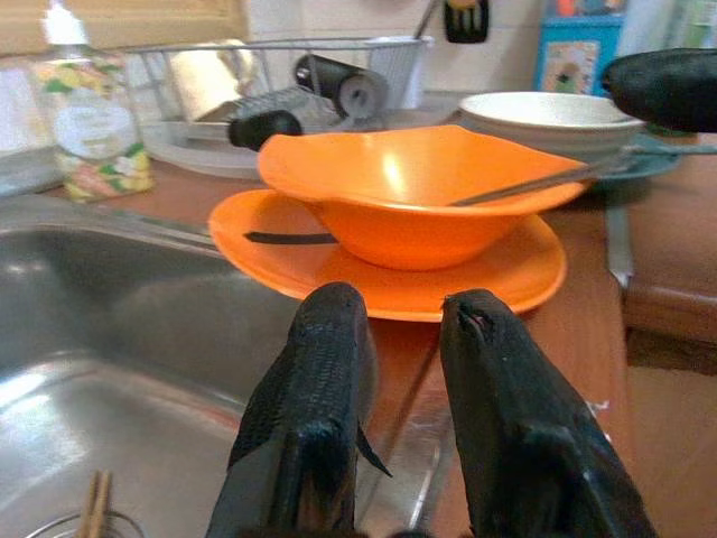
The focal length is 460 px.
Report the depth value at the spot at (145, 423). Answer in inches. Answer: Roughly 15.1 in.
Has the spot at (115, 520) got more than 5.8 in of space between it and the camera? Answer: yep
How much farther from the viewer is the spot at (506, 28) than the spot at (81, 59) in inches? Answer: That's about 14.1 in.
